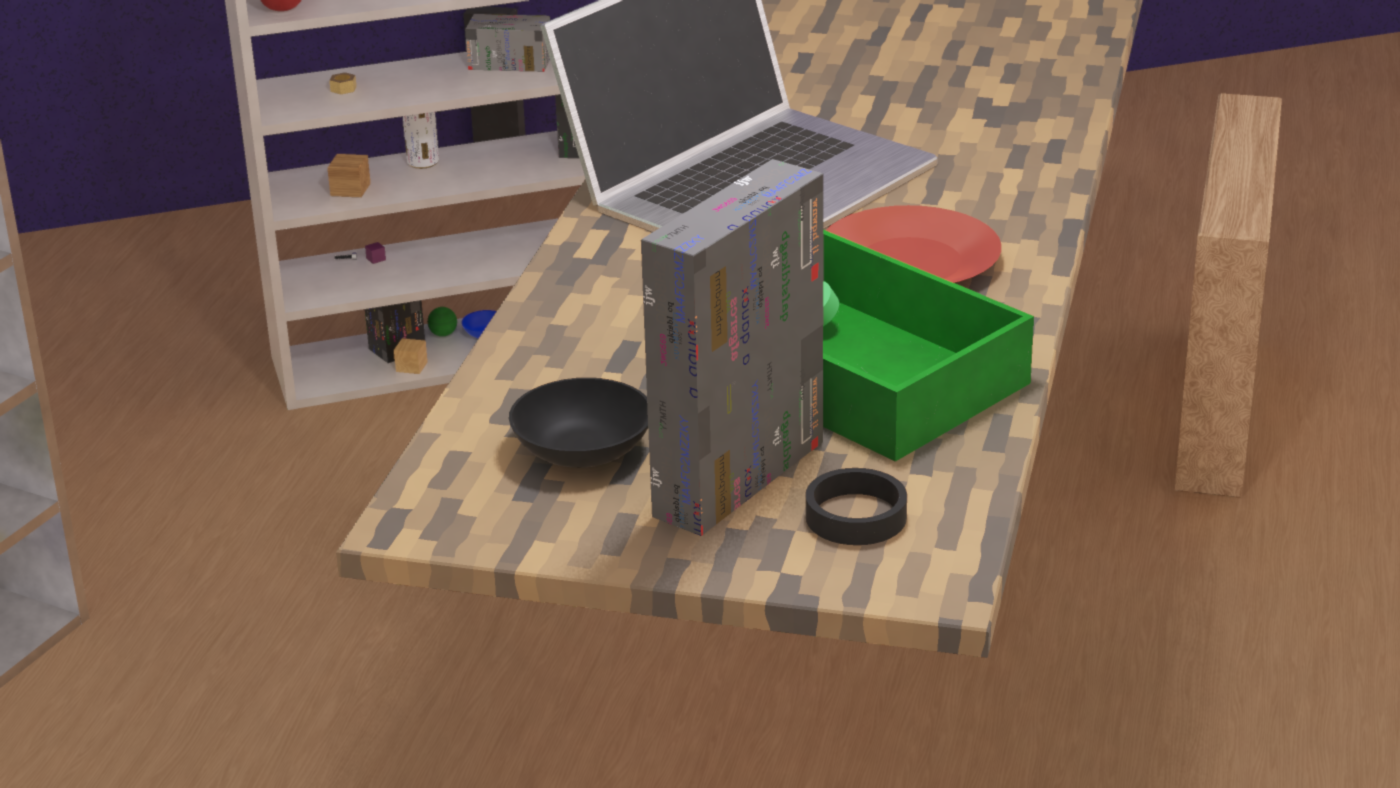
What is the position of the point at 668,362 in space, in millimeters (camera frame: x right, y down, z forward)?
(-27, -27, 2053)

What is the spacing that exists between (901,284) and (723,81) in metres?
0.520

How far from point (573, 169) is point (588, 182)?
1294 millimetres

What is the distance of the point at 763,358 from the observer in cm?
212.1

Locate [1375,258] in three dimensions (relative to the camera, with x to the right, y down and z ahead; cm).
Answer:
(123.9, -24.9, 437.8)

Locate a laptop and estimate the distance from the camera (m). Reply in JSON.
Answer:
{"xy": [699, 111], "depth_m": 2.800}

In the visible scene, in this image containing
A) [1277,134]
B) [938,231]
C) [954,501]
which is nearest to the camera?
[954,501]

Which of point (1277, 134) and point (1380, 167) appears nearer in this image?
point (1277, 134)

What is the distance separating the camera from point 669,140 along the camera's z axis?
2.767 meters

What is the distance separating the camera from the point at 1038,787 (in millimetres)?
3109

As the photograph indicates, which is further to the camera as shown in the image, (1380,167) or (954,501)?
(1380,167)

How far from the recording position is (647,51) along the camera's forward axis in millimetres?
2739

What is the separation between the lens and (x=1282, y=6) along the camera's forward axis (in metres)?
5.199

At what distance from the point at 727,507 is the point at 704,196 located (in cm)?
64.1

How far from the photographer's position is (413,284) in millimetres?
3985

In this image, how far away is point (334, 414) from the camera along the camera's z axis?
3.979 metres

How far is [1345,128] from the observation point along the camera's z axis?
4.879m

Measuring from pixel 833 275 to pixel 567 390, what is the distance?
34.9cm
